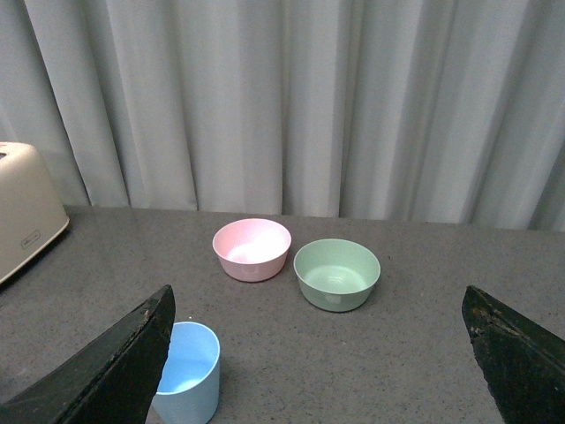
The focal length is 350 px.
(1) Up or down in my own frame, to aim at the blue cup?
a) up b) down
Solution: b
(2) The blue cup sits on which side of the fingers, left or right?
a) right b) left
Solution: b
(3) Suppose you drive the end effector forward by 200 mm. Would you still come up short of the blue cup?
a) Yes b) No
Solution: b
